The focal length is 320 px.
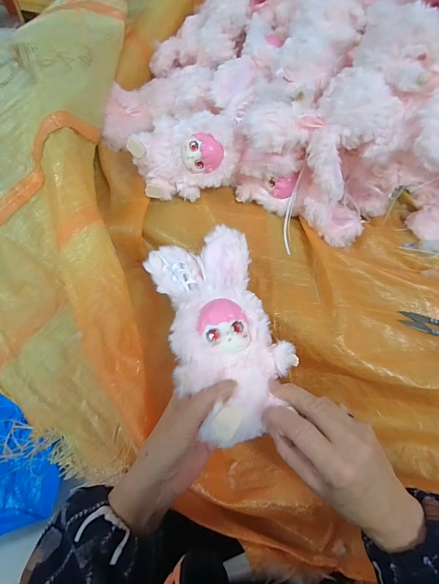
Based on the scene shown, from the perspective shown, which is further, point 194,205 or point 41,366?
point 194,205

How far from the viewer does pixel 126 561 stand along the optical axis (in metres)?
0.247

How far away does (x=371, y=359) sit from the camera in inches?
14.57

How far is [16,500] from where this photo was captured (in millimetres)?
708

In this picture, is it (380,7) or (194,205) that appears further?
(194,205)

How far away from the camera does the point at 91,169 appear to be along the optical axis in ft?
1.386

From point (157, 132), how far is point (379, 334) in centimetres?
38.5

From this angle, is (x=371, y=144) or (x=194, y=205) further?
(x=194, y=205)

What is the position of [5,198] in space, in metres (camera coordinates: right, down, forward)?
(-0.263, -0.116, 0.393)

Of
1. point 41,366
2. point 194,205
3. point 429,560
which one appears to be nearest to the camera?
point 429,560

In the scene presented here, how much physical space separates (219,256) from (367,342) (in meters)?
0.202

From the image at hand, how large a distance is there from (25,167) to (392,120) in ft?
1.471

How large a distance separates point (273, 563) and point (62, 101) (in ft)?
1.823

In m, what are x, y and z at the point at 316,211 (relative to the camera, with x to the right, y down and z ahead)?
(0.128, -0.107, 0.421)

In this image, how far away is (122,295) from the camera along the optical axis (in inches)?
14.36

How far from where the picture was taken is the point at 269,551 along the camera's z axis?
327mm

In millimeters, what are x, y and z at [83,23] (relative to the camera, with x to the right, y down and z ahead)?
(-184, -363, 431)

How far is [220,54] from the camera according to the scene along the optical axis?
503 mm

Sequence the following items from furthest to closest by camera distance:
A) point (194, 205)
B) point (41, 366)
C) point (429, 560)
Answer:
point (194, 205) → point (41, 366) → point (429, 560)

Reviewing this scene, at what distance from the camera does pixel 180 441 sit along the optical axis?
267mm

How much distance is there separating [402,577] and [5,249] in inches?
20.15

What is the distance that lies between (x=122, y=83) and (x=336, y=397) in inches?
22.93

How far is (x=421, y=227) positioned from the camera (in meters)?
0.456
